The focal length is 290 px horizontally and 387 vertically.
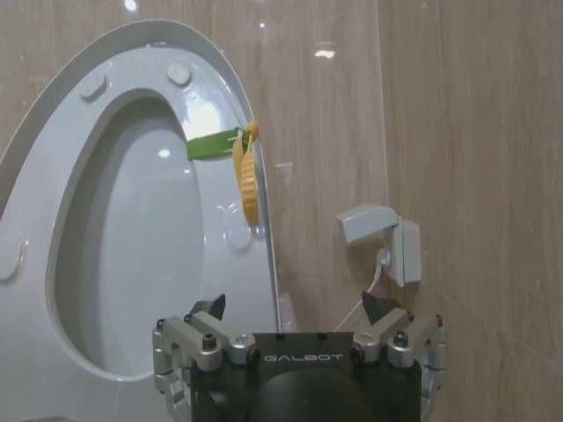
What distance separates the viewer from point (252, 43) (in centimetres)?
68.6

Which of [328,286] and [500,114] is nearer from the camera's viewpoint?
[500,114]

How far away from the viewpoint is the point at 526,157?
316mm

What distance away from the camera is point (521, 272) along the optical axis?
0.332 meters

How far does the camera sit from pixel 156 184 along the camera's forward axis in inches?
17.03

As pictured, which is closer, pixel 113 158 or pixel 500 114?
pixel 500 114

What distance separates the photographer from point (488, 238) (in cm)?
38.2

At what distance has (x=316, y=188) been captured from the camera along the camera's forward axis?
0.660 m

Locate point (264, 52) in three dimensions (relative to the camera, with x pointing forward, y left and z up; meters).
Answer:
(0.684, 0.050, 0.289)

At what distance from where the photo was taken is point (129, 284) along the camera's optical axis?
1.355 ft

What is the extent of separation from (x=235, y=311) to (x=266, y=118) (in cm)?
44.0

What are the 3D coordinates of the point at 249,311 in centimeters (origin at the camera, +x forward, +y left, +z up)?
(31.1, 3.9, -8.2)

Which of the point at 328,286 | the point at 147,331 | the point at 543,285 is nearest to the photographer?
the point at 543,285

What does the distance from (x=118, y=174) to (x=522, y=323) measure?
1.863 ft

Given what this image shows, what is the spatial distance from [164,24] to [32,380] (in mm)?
416

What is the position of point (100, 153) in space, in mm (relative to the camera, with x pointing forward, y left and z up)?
(415, 273, 64)

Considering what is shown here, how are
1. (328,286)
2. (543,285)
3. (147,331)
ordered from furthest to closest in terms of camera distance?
(328,286) → (147,331) → (543,285)

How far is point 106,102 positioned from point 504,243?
0.564 meters

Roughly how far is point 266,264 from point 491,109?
32.3cm

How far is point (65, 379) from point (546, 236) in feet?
1.802

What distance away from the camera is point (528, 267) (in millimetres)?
322

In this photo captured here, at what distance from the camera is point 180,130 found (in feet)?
1.440

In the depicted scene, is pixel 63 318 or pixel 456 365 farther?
pixel 456 365
